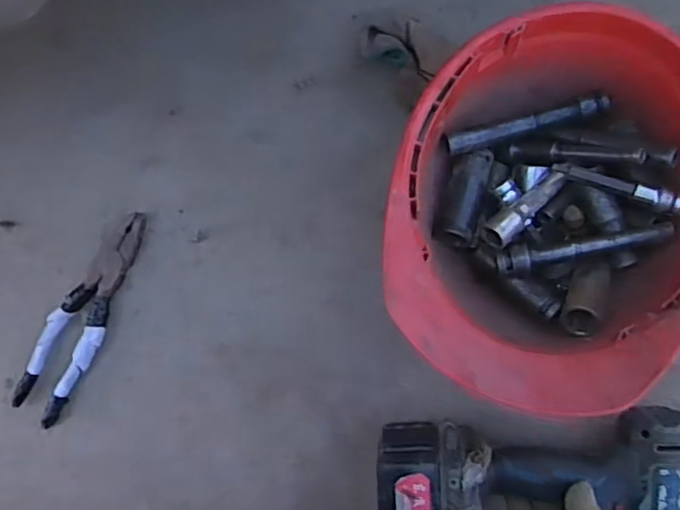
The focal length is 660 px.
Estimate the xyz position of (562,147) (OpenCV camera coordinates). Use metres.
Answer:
(0.168, -0.081, 0.485)

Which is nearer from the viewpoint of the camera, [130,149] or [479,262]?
[479,262]

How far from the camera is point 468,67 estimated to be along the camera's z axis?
45.5cm

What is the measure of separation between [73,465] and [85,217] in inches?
8.85

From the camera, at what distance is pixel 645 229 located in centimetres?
46.2

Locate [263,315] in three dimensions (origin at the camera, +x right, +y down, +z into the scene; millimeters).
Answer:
(-67, 54, 585)

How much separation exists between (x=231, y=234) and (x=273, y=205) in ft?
0.151

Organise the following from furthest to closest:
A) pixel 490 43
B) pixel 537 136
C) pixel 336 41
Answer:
1. pixel 336 41
2. pixel 537 136
3. pixel 490 43

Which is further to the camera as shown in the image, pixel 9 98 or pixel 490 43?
pixel 9 98

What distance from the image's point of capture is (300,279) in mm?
580

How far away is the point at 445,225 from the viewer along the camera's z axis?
499 millimetres

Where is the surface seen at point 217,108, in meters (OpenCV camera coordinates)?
(-0.111, -0.133, 0.602)

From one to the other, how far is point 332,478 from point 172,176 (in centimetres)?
30.7

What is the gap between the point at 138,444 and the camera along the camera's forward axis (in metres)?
0.603

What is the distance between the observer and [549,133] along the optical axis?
495mm

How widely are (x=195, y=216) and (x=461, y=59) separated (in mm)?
283

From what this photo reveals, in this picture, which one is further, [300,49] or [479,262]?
[300,49]

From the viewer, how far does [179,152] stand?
0.607m

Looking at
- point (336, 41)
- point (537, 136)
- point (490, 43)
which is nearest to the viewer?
point (490, 43)

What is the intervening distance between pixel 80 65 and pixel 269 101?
0.180m

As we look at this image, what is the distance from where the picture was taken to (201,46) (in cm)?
60.3

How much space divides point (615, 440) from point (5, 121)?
601 mm

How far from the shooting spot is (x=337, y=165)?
1.889 ft
